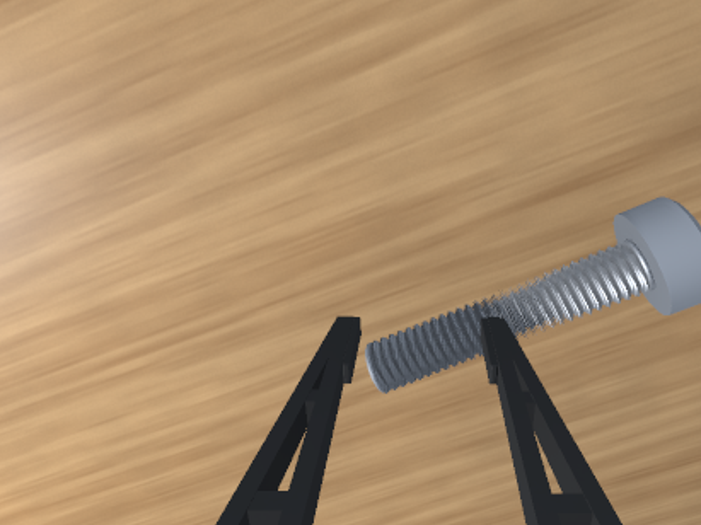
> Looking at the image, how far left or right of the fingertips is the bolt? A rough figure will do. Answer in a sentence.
The left-right offset of the bolt with respect to the end effector is 7 cm right.
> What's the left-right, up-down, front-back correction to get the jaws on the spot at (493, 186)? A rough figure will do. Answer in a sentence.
The fingertips will meet the spot at (493, 186) after a gripper-frame move of 3 cm right, 1 cm up and 7 cm forward.
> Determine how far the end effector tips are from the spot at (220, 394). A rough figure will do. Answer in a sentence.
The distance separating the spot at (220, 394) from the fingertips is 13 cm.
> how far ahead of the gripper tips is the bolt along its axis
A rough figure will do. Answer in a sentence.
The approach depth from the fingertips to the bolt is about 4 cm.
